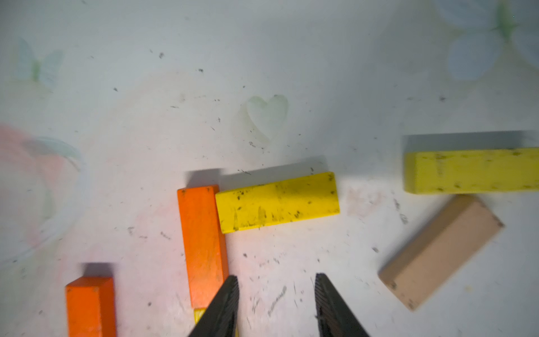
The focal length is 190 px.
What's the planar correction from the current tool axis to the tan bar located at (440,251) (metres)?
right 0.123 and down 0.021
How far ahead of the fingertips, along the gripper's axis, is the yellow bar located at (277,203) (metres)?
0.053
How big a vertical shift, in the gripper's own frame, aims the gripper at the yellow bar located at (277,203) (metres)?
up 0.008
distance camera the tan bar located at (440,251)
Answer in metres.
0.139
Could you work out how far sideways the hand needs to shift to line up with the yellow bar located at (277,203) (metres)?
right 0.003
